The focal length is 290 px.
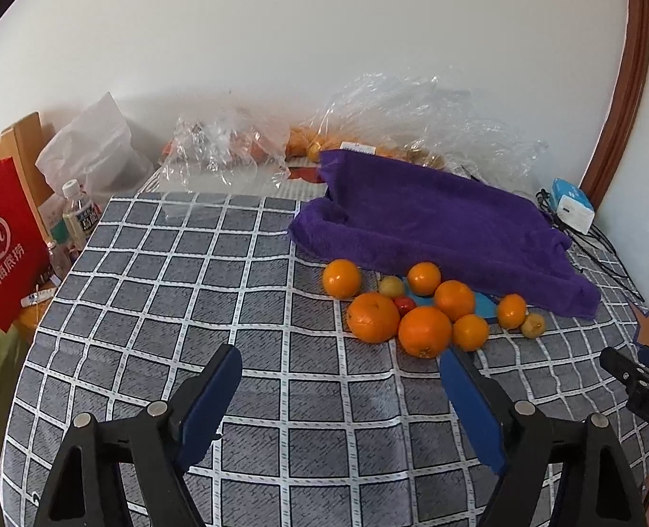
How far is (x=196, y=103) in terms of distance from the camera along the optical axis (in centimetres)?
47.1

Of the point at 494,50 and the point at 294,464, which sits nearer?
the point at 294,464

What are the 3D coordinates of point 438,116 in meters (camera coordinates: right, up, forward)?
(0.201, 0.265, 0.450)

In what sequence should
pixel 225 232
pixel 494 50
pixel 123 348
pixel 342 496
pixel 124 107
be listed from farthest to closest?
pixel 124 107
pixel 494 50
pixel 225 232
pixel 123 348
pixel 342 496

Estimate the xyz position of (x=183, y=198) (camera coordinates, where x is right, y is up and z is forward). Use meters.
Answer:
(-0.172, 0.080, 0.322)

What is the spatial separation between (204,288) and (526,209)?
0.469m

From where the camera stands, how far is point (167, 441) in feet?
0.194

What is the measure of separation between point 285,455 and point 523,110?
0.686 meters

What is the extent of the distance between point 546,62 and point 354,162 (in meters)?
0.494

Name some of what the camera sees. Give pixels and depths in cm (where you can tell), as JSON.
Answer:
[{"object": "water bottle", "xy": [78, 215]}, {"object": "purple towel", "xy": [436, 229], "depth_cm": 34.3}, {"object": "red paper bag", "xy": [1, 244]}, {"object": "small red fruit", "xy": [404, 304], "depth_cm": 23.4}, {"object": "grey checked tablecloth", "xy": [232, 282], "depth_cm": 25.6}]

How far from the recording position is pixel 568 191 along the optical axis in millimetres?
435

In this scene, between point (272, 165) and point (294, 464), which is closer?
point (294, 464)

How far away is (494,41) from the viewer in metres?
0.364

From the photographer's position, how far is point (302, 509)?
128 mm

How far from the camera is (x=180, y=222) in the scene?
0.995 feet

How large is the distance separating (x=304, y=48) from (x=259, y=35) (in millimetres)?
85

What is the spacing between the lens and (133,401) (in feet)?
0.515

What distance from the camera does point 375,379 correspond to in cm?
19.9
